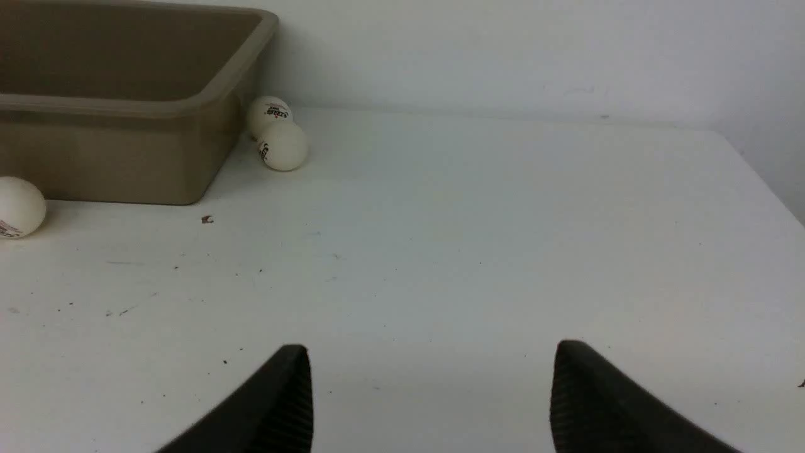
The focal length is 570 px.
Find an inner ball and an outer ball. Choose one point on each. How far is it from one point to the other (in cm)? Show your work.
Inner ball: pixel (269, 112), depth ≈ 49.0 cm
Outer ball: pixel (283, 146), depth ≈ 46.0 cm
Offset across the image ≈ 3.8 cm
Depth offset = 49.0 − 46.0 = 3.0 cm
Total distance = √(offset across the image² + depth offset²) = √(3.8² + 3.0²) = 4.8 cm
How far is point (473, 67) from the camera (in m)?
0.56
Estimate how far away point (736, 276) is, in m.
0.40
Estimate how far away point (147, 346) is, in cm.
32.7
